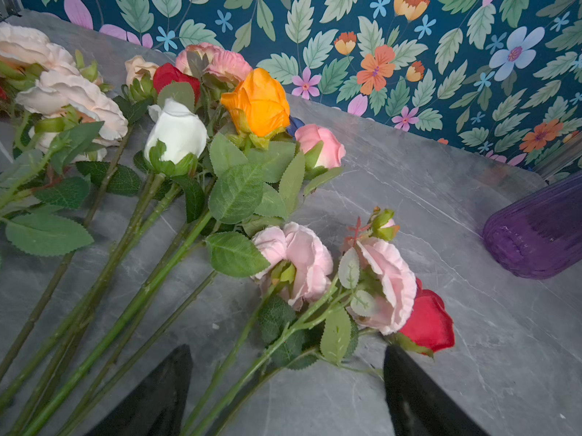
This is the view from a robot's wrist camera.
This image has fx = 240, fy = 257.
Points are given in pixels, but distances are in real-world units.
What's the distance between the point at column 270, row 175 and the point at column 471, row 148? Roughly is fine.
approx. 25 in
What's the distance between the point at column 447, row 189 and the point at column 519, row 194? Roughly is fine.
approx. 9 in
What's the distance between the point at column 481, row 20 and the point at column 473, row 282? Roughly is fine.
approx. 17 in
